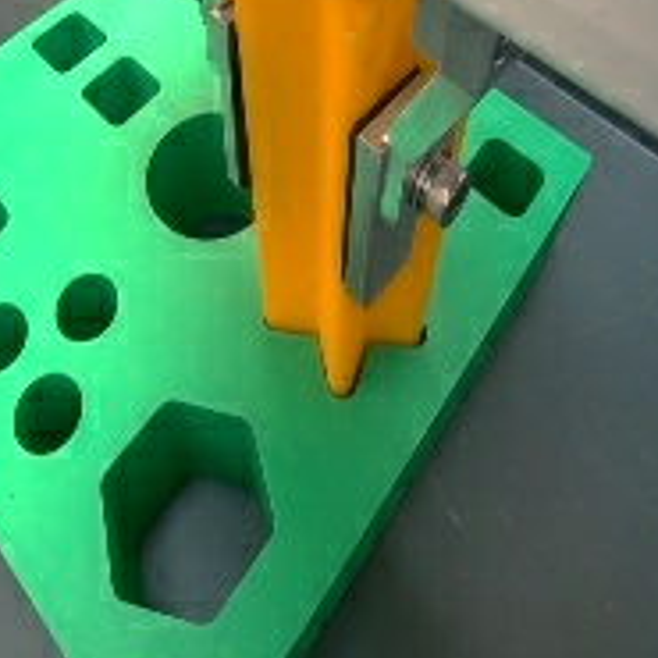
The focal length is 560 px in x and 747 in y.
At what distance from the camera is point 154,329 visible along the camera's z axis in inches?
7.38

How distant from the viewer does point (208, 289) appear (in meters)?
0.195

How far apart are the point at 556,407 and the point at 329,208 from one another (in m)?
0.147

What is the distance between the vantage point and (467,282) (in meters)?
0.204

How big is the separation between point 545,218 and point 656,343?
0.083 meters

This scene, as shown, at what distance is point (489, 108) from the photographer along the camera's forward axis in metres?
0.242

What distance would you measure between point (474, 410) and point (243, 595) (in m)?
0.124

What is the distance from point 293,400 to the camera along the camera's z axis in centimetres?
18.0

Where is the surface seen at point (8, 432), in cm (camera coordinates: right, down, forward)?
(-10.1, 2.5, 16.9)

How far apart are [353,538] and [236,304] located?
7.3cm

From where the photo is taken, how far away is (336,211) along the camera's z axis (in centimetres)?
13.8

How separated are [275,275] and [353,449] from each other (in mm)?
48

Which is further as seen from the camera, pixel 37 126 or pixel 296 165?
pixel 37 126

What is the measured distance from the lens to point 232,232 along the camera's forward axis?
0.266 m

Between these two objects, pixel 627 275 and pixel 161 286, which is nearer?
pixel 161 286

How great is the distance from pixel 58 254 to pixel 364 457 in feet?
0.407

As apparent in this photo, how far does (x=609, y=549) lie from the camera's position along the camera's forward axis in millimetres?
218

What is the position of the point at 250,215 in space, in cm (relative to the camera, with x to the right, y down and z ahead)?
(-3.8, -4.2, 26.8)

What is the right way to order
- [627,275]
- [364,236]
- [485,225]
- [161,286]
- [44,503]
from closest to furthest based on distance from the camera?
[364,236] → [44,503] → [161,286] → [485,225] → [627,275]

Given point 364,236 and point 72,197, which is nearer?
point 364,236

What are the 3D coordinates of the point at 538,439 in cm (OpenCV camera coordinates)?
(8.6, 3.4, 23.5)

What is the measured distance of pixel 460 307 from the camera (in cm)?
19.9

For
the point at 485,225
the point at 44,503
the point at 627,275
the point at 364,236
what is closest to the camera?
the point at 364,236
